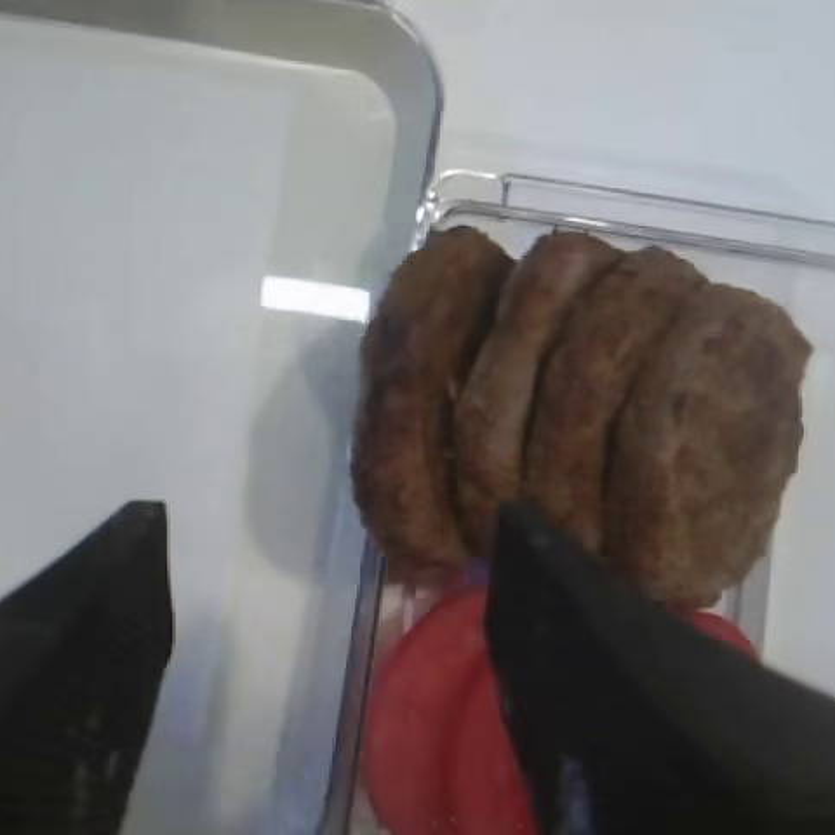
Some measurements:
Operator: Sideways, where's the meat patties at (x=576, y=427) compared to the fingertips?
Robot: It's 2.2 inches to the right.
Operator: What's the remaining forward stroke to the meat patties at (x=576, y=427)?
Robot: 2.7 inches along the approach axis.
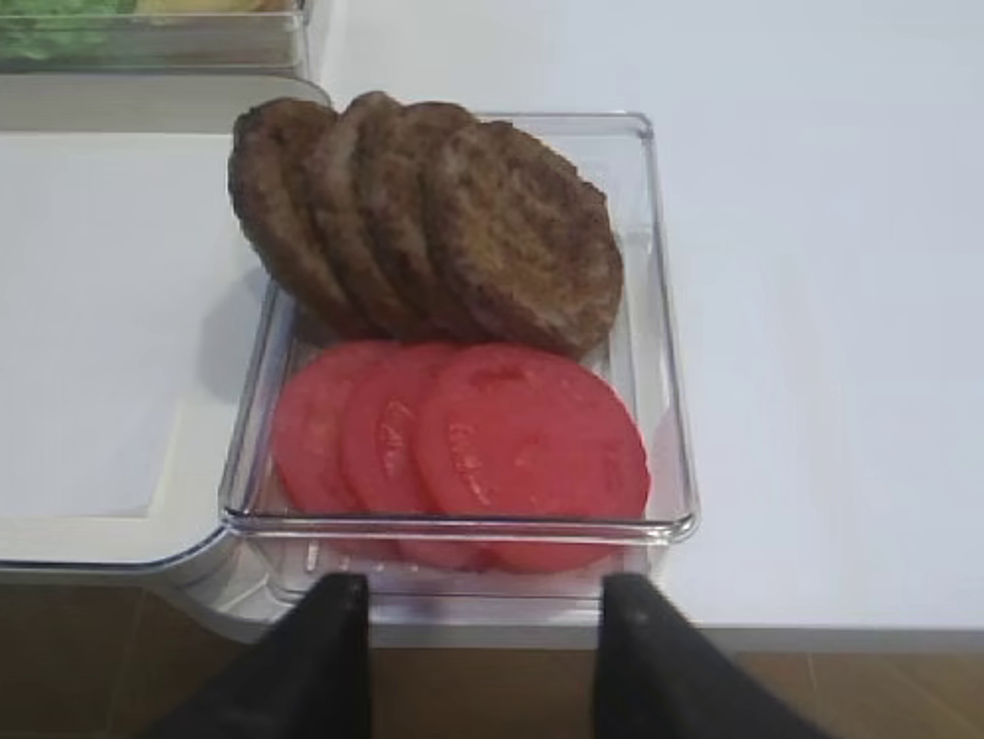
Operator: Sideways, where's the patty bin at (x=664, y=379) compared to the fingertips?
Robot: It's 2.7 inches to the right.
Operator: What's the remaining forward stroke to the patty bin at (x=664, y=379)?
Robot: 9.4 inches along the approach axis.
